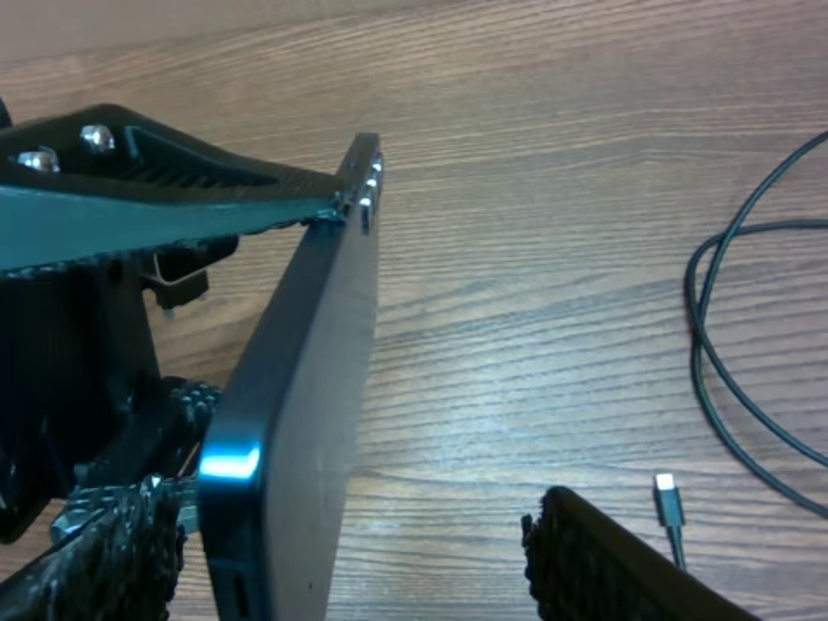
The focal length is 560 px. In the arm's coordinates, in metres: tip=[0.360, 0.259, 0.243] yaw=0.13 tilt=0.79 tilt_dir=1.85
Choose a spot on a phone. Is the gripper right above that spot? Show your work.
Phone: pixel (292, 397)
Going straight down, the gripper lands at: (427, 514)
Offset right in the picture ~ -0.005 m
Offset up in the picture ~ 0.015 m
Picture right, in the arm's axes = (cos(yaw), sin(yaw)) = (cos(0.13), sin(0.13)) = (0.992, 0.130)
Picture up, in the arm's axes = (-sin(yaw), cos(yaw)) = (-0.130, 0.992)
Move = offset right * picture right + offset up * picture up = -0.005 * (0.992, 0.130) + 0.015 * (-0.130, 0.992) = (-0.007, 0.014) m
Target = tip + move = (0.360, 0.259) + (-0.007, 0.014) = (0.353, 0.273) m
Distance to move = sqrt((-0.007)**2 + 0.014**2) = 0.016 m
Lined up (within 0.02 m)? 0.016 < 0.02, so yes
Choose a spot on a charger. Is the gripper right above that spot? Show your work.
Charger: pixel (697, 328)
Going straight down, the gripper lands at: (427, 514)
Offset right in the picture ~ 0.165 m
Offset up in the picture ~ 0.106 m
Picture right, in the arm's axes = (cos(yaw), sin(yaw)) = (cos(0.13), sin(0.13)) = (0.992, 0.130)
Picture up, in the arm's axes = (-sin(yaw), cos(yaw)) = (-0.130, 0.992)
Move = offset right * picture right + offset up * picture up = 0.165 * (0.992, 0.130) + 0.106 * (-0.130, 0.992) = (0.150, 0.127) m
Target = tip + move = (0.360, 0.259) + (0.150, 0.127) = (0.510, 0.386) m
Distance to move = sqrt(0.150**2 + 0.127**2) = 0.197 m
Lined up (within 0.02 m)? 0.197 >= 0.02, so no
